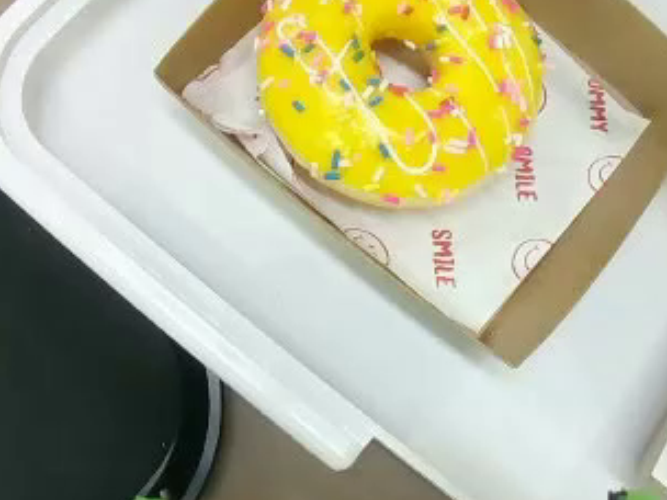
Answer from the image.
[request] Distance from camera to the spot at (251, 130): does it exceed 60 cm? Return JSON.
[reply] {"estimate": false}
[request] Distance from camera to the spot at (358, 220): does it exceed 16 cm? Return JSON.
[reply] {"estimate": true}
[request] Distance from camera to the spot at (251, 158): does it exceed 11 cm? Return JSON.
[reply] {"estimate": true}
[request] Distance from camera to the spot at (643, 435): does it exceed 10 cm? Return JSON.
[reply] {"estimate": true}
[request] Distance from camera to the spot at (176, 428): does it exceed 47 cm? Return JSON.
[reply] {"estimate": false}
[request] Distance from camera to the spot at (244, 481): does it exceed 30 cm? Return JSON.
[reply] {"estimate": false}
